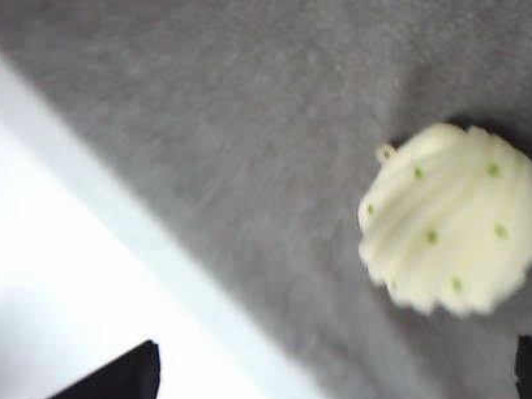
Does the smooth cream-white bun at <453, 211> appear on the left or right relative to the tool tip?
Right.
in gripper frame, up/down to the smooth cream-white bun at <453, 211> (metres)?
Up 0.013 m.
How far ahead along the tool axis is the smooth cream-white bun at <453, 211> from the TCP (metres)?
0.052 m.
